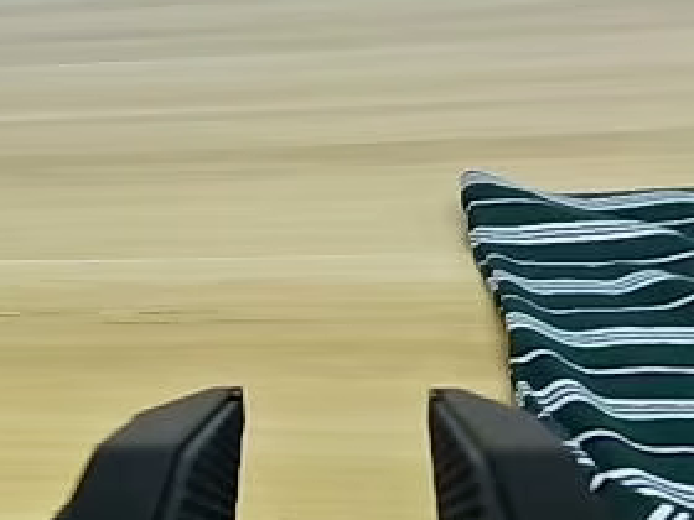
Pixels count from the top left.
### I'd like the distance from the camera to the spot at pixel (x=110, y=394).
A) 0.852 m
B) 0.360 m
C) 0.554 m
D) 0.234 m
D

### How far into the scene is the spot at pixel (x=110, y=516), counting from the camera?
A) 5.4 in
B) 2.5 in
B

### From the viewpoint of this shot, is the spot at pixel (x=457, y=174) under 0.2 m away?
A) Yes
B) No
B

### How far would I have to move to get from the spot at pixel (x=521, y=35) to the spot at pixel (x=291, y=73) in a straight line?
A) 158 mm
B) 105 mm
A

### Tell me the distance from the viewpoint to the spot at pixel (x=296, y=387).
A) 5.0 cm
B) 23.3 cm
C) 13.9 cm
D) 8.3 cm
B

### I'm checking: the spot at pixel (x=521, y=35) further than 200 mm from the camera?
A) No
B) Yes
B

